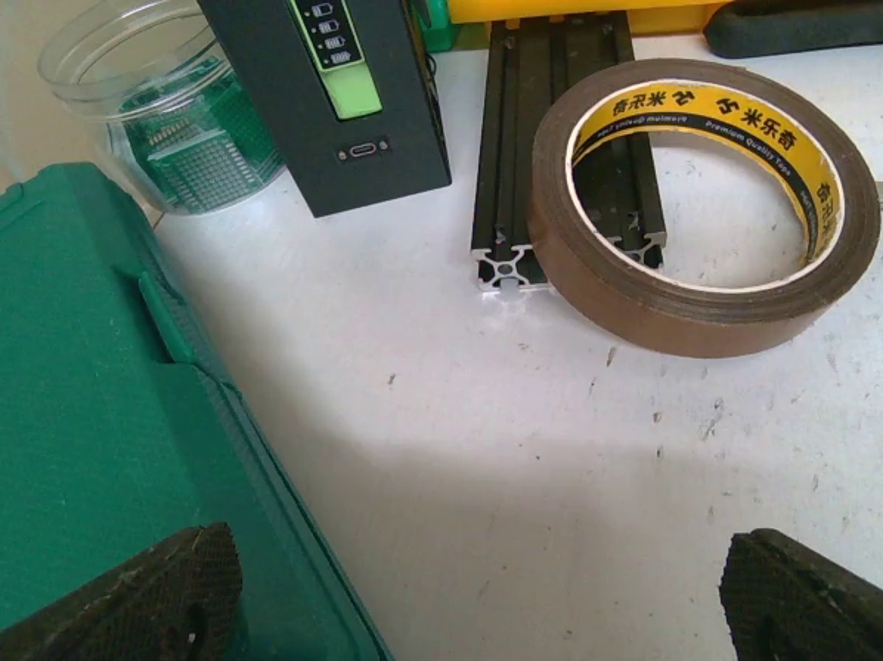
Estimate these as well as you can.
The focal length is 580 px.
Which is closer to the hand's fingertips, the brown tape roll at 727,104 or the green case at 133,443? The green case — that one's closer.
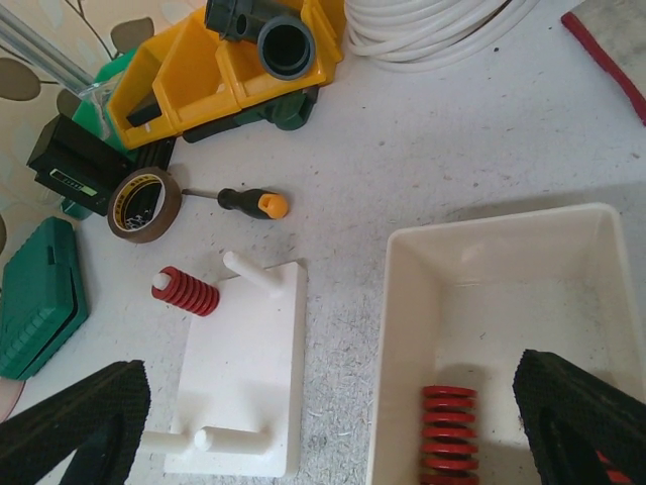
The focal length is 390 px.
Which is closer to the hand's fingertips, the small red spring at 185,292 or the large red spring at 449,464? The large red spring — that one's closer.
